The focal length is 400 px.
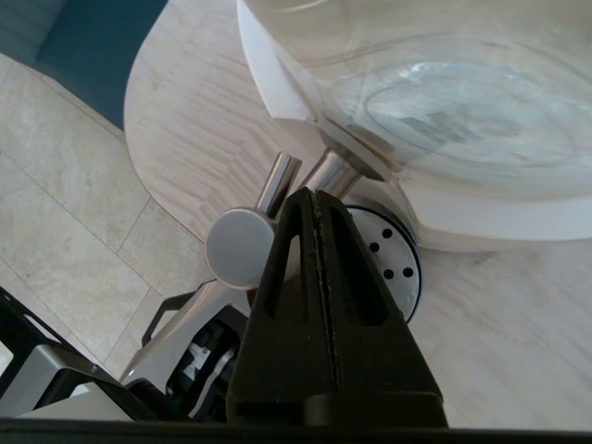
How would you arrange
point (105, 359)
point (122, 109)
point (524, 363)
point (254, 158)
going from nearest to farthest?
1. point (524, 363)
2. point (254, 158)
3. point (122, 109)
4. point (105, 359)

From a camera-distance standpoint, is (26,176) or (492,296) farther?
(26,176)

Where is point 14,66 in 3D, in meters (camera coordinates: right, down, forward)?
(-1.183, -0.652, 1.590)

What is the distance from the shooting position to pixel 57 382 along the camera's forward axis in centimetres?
49.4

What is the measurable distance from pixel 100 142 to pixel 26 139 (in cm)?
39.9

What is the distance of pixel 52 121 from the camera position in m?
1.493

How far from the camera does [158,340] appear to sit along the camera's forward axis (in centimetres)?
99.9

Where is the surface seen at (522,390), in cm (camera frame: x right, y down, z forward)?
(18.5, 13.8, 33.2)

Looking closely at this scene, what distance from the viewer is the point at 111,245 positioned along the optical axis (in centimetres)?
136.0

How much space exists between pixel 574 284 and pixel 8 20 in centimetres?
117.9

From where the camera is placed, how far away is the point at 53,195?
146.4cm

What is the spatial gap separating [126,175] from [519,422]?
133.1cm

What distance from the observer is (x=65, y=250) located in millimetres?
1430

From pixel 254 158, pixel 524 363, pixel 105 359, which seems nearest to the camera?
pixel 524 363

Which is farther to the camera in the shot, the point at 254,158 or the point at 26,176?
the point at 26,176

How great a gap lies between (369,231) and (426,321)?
10.9 cm

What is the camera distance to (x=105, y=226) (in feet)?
4.513

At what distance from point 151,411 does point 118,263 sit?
0.918 metres

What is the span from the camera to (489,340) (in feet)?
1.122

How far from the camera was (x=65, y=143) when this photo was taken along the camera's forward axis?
146.1 centimetres

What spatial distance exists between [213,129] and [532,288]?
1.119 feet

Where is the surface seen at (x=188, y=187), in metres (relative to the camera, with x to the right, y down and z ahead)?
(-0.120, -0.038, 0.435)
